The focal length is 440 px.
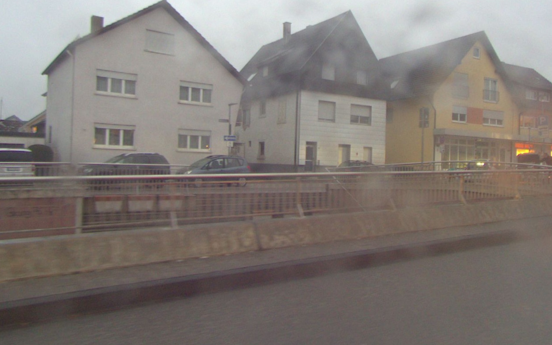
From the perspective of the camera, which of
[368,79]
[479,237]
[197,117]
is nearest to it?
[479,237]

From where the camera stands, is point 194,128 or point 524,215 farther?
point 194,128

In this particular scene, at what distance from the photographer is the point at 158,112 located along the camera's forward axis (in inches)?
983

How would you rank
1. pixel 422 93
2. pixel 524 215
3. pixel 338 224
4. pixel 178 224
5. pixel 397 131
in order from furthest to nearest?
pixel 397 131 → pixel 422 93 → pixel 178 224 → pixel 524 215 → pixel 338 224

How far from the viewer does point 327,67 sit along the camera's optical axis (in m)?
33.3

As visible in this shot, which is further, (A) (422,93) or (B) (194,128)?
(A) (422,93)

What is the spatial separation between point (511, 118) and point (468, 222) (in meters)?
39.4

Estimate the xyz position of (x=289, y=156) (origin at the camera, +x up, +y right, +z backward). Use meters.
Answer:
(1.17, 1.04, -32.80)

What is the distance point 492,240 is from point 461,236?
76 centimetres

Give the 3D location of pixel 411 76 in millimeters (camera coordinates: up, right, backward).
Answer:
(8472, 12422, -39831)

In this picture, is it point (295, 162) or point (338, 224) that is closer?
point (338, 224)

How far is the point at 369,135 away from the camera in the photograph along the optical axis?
35.6m

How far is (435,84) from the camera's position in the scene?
3628cm

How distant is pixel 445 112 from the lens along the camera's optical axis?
38.0m

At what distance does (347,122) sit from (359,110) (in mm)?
1713

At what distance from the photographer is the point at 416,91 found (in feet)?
124

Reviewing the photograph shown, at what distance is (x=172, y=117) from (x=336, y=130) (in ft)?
44.6

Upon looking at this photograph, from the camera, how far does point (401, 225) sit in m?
7.62

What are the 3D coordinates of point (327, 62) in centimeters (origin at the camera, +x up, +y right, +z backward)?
(818, 397, -3324)

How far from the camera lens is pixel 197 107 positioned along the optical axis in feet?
86.7

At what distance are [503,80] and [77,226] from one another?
40740mm

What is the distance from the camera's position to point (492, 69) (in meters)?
40.7

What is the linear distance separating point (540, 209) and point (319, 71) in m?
24.1
